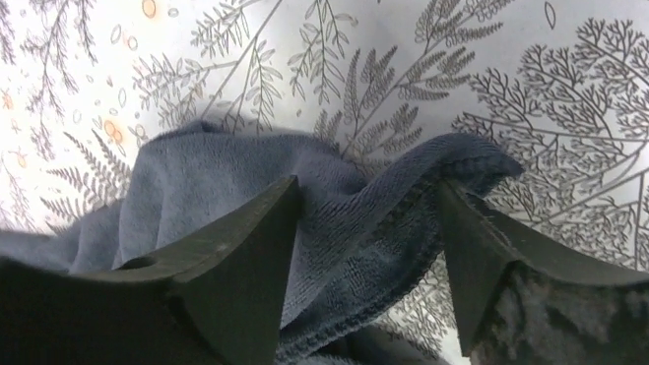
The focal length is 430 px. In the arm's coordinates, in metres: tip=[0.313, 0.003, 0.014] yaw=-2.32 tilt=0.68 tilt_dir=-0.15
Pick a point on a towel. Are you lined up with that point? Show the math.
Towel: at (202, 169)
Going straight down, the gripper lands at: (367, 184)
Offset right in the picture ~ -0.071 m
Offset up in the picture ~ -0.005 m (measured in the arm's xy plane; from this camera angle, the point appears above the landing spot)
Picture right, in the arm's axes = (cos(yaw), sin(yaw)) = (cos(-2.32), sin(-2.32)) = (-0.681, -0.732)
Picture up, in the arm's axes = (-sin(yaw), cos(yaw)) = (0.732, -0.681)
Move = offset right * picture right + offset up * picture up = -0.071 * (-0.681, -0.732) + (-0.005) * (0.732, -0.681) = (0.045, 0.055) m
New position = tip + move = (0.313, 0.003) + (0.045, 0.055) = (0.358, 0.058) m
Length of the move = sqrt(0.045**2 + 0.055**2) = 0.071 m
Lined up (within 0.02 m)? 0.071 >= 0.02, so no
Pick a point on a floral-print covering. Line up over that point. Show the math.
Floral-print covering: at (552, 22)
Going straight down, the gripper lands at: (367, 184)
Offset right in the picture ~ 0.052 m
Offset up in the picture ~ 0.055 m
Picture right, in the arm's axes = (cos(yaw), sin(yaw)) = (cos(-2.32), sin(-2.32)) = (-0.681, -0.732)
Picture up, in the arm's axes = (-sin(yaw), cos(yaw)) = (0.732, -0.681)
Move = offset right * picture right + offset up * picture up = 0.052 * (-0.681, -0.732) + 0.055 * (0.732, -0.681) = (0.005, -0.076) m
New position = tip + move = (0.313, 0.003) + (0.005, -0.076) = (0.318, -0.073) m
Length of the move = sqrt(0.005**2 + (-0.076)**2) = 0.076 m
Already lined up (within 0.02 m)? 0.076 >= 0.02, so no
